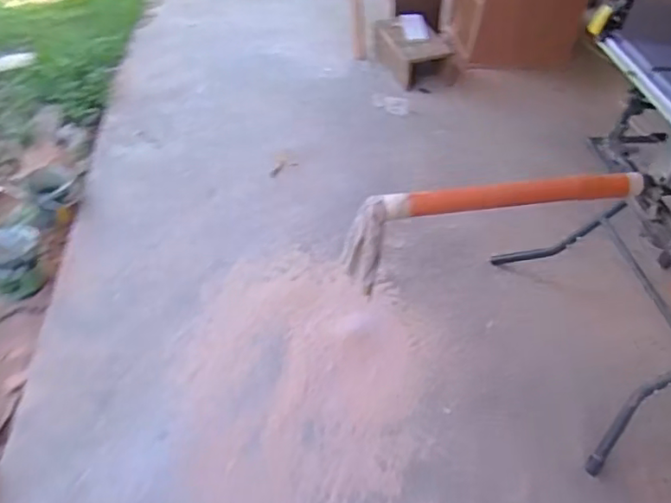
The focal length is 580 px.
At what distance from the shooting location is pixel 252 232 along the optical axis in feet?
6.997

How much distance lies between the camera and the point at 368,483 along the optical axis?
149.3 cm

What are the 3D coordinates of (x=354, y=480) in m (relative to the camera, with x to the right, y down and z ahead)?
(0.051, 0.593, 1.496)

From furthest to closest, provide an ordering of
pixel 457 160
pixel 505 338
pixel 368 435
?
pixel 457 160 > pixel 505 338 > pixel 368 435

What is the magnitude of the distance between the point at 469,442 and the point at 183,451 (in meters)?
0.768

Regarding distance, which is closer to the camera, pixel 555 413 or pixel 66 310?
pixel 555 413

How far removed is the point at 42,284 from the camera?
6.811 feet

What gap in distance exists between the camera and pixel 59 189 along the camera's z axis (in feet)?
7.513

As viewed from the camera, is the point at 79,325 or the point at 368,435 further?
the point at 79,325

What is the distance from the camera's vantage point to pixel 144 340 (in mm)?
1793

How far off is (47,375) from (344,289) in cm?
91.9

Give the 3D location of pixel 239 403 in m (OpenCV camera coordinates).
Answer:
(-0.265, 0.424, 1.636)

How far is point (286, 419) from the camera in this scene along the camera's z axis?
1.585m

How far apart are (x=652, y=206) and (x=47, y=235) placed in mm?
2047

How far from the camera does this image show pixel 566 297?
1.900 meters

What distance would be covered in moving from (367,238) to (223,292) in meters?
0.720

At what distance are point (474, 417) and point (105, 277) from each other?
127.6 cm

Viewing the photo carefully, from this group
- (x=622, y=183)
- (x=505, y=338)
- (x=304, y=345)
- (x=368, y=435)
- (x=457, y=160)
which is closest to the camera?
(x=622, y=183)

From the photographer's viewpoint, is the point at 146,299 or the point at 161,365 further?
the point at 146,299

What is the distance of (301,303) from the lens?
6.318 ft

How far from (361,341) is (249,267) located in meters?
0.477

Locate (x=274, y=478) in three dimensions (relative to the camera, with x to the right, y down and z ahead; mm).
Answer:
(-153, 573, 1475)

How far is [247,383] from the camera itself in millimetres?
1684
